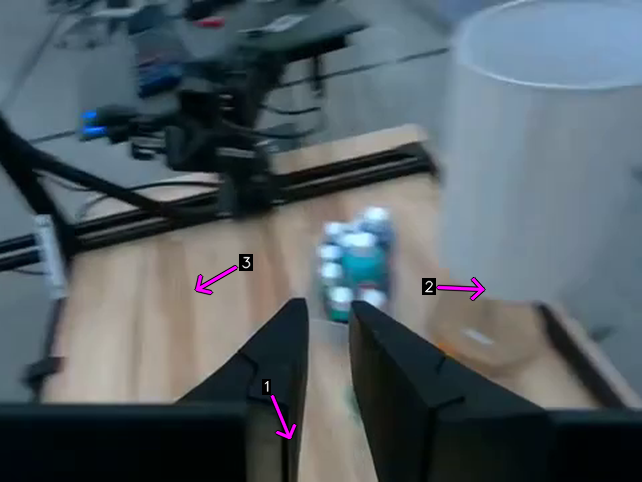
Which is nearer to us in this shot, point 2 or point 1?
point 1
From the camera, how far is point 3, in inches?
28.6
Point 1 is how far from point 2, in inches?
17.3
